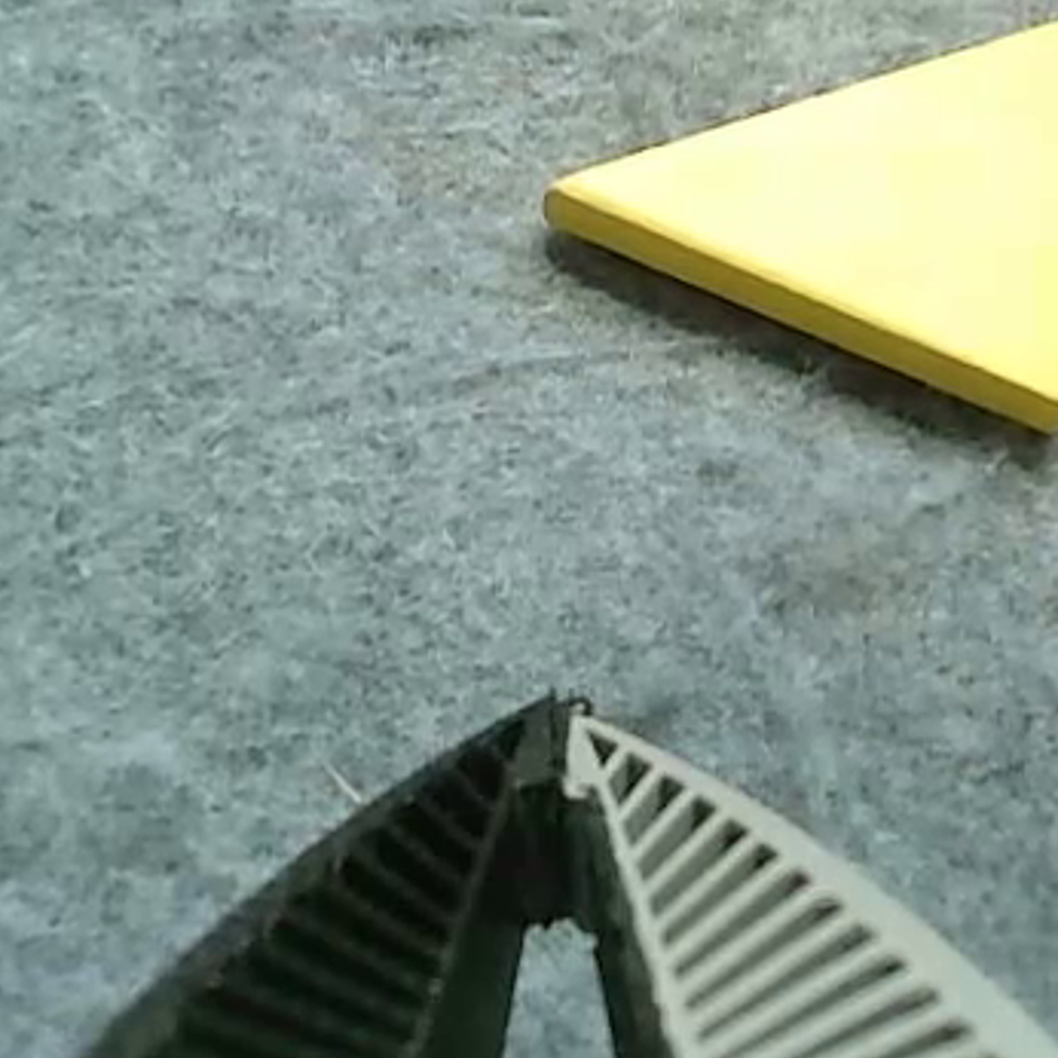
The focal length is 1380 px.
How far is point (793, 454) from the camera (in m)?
0.165
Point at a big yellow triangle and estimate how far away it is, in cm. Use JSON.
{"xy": [937, 215], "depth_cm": 16.6}
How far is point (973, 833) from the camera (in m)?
0.155
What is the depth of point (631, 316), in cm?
16.8
